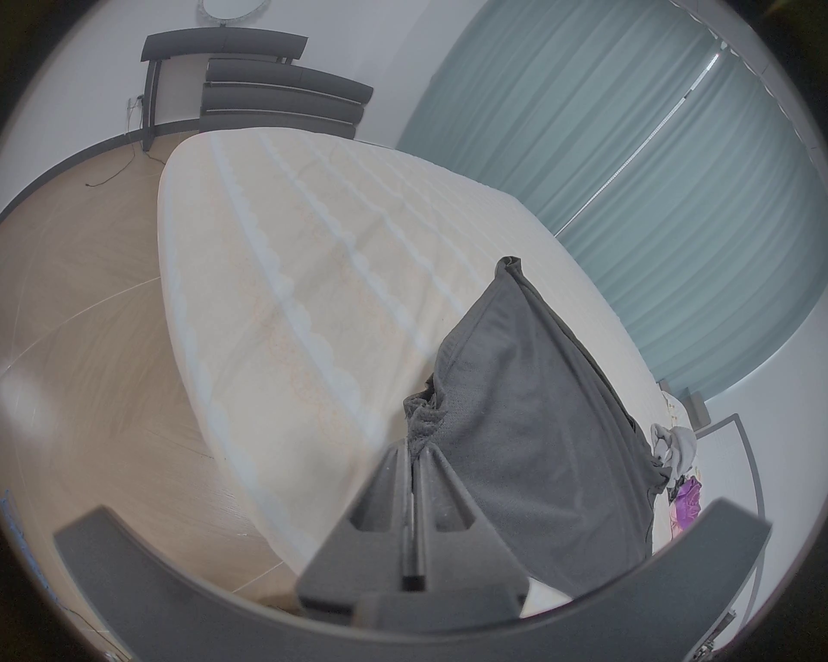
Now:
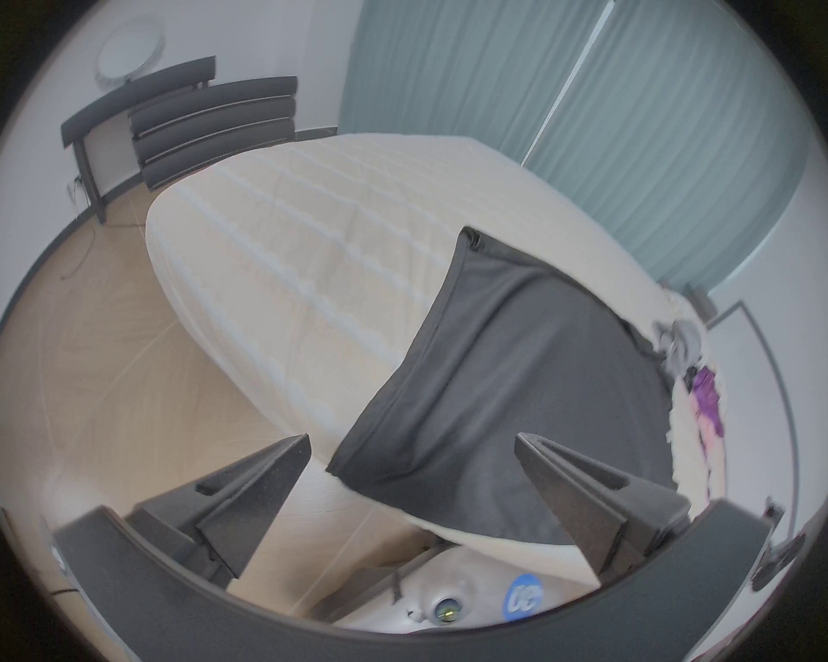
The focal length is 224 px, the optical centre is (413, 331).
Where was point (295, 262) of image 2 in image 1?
[284, 252]
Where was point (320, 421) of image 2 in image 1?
[238, 473]
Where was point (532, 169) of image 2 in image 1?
[564, 243]
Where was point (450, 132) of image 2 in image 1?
[495, 186]
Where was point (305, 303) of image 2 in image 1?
[273, 306]
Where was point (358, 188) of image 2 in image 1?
[391, 200]
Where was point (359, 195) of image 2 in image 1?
[390, 207]
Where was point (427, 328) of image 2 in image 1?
[421, 390]
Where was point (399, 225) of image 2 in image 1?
[423, 252]
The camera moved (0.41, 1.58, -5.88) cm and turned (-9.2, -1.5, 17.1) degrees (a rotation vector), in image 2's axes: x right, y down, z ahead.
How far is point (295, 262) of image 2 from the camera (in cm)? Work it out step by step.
Match in image 1: (284, 252)
Lens distortion: too large to triangulate
Estimated depth ≈ 21.6 cm
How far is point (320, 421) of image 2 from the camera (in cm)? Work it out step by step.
Match in image 1: (238, 473)
Lens distortion: too large to triangulate
Estimated depth ≈ 16.4 cm
